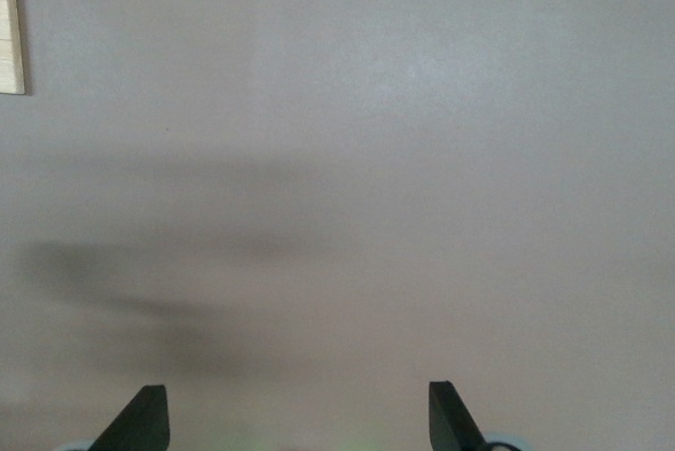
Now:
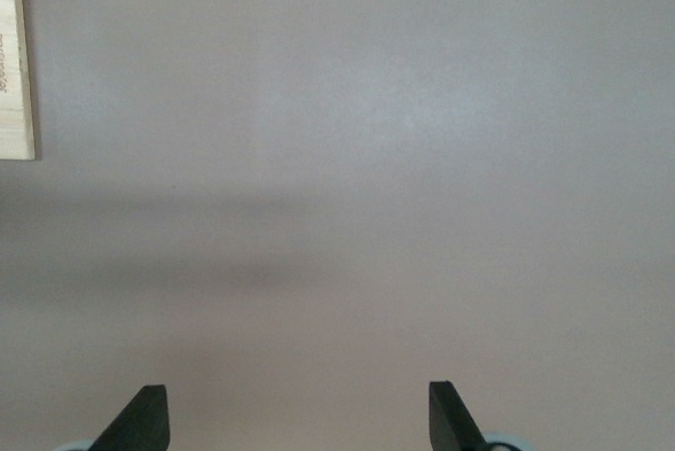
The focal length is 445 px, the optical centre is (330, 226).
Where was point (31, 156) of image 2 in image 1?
[20, 90]
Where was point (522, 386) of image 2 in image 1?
[507, 345]
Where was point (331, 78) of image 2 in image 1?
[333, 22]
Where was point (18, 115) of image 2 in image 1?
[6, 45]
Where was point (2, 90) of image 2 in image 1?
out of view
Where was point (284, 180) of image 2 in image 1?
[280, 127]
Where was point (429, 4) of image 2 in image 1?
out of view
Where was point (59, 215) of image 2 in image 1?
[49, 153]
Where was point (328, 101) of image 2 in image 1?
[328, 46]
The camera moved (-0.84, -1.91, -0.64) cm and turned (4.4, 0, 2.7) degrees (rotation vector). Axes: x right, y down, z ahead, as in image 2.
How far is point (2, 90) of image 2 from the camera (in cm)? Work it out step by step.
Match in image 1: out of view, so can't triangulate
Depth by eye ≈ 56.1 cm
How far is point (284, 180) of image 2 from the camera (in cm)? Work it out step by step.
Match in image 1: (280, 127)
Lens distortion: small
With the camera's turn undone = (280, 127) rotated by (-4.4, 0, -2.7) degrees = (277, 165)
Parallax in y = 165 - 180 = -15 px
Pixels from centre = 165 - 226 = -61 px
Depth = (focal length × move down - pixels from centre × move ahead) / parallax = (445 × (-1.91) - (-61) × (-0.64)) / (-15) = (-849.95 - 39.04) / (-15) = -888.99 / (-15) = 59.3 cm
